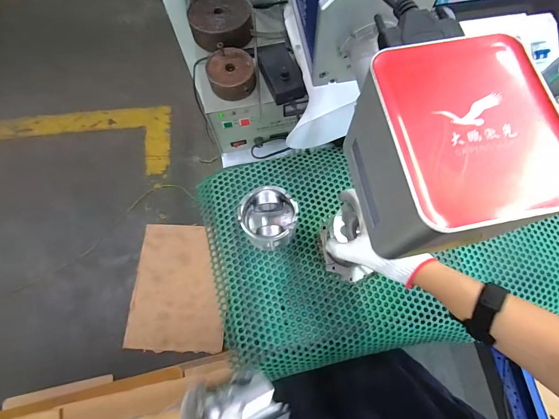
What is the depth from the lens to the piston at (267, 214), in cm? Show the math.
Edge pixels: (267, 185), (267, 251)
Real span across the line of sight ≈ 11.0 cm
Span in pixels = 251 - 185 = 66 px
Focal length ≈ 320 px
Depth = focal length × real span / span in pixels = 320 × 11.0 / 66 = 53.3 cm
